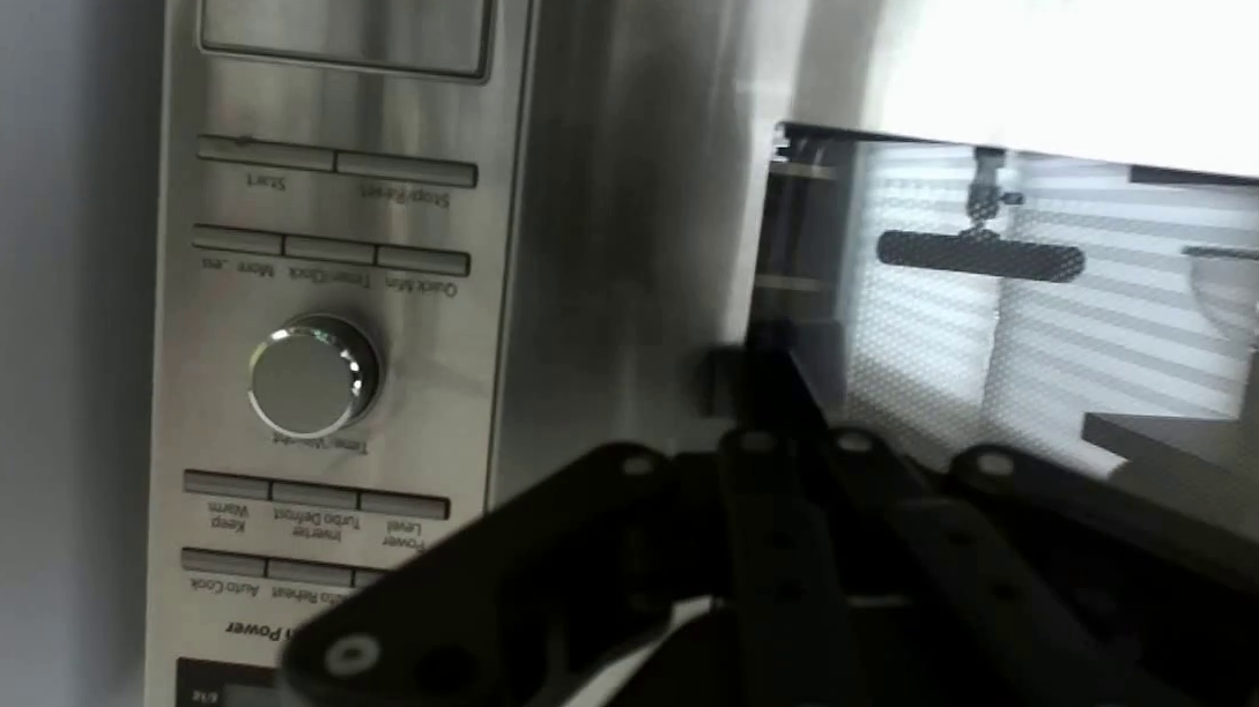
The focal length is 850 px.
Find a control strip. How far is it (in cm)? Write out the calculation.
Position in the image: (346, 114)
Opposite edges: (156, 292), (504, 304)
Size in pixels = sqrt((504 - 156)^2 + (304 - 292)^2) = 348 px
Physical size: about 8.7 cm
Depth = focal length * physical size / size in pixels = 850 * 8.7 / 348 = 21.2 cm
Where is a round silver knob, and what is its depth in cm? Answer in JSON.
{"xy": [305, 384], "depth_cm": 20.3}
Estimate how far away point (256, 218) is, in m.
0.21
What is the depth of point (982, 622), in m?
0.08
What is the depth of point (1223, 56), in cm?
19.9
